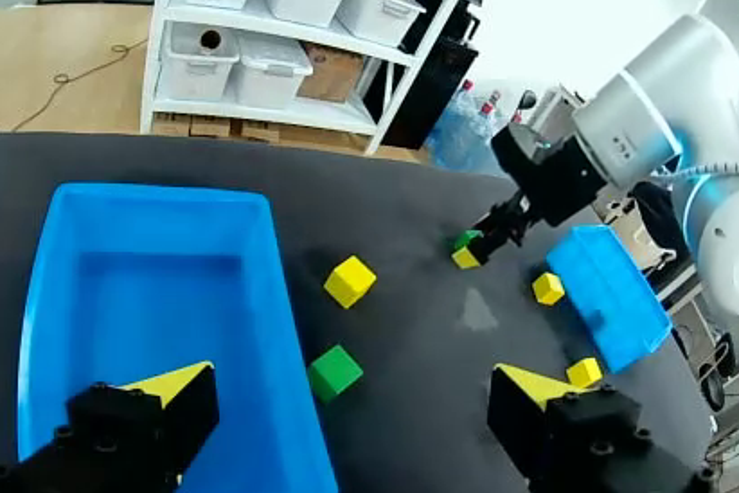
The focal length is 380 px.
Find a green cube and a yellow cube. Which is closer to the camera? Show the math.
Green cube: pixel (331, 371), depth ≈ 26.8 cm
Yellow cube: pixel (353, 277), depth ≈ 33.0 cm
Comparison: 26.8 < 33.0
Closer to the camera: green cube
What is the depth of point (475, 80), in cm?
233.0
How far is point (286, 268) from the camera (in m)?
0.345
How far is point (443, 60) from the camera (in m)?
1.704
